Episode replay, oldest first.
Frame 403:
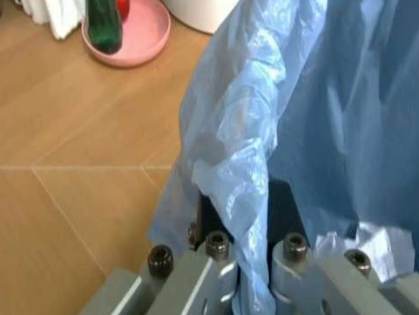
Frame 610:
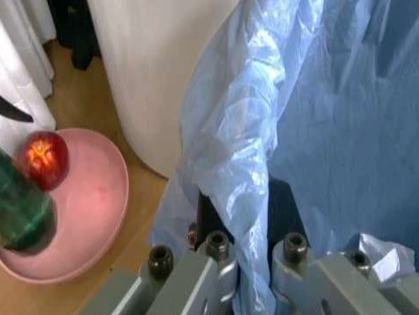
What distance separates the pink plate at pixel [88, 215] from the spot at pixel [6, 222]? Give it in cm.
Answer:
11.0
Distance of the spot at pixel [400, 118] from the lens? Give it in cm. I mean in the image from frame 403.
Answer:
19.2
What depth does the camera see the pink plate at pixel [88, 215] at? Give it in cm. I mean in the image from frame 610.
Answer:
45.7
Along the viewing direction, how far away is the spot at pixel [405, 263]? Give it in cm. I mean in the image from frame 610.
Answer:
22.0
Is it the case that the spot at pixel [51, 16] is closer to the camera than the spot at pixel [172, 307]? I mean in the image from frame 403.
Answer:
no
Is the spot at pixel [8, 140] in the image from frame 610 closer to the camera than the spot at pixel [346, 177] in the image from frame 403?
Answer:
no
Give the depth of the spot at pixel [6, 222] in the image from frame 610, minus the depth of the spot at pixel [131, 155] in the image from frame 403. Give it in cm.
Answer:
-17.4
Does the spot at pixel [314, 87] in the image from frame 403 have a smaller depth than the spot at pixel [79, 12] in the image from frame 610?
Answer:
yes
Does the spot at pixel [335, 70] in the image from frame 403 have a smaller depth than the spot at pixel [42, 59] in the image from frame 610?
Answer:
yes
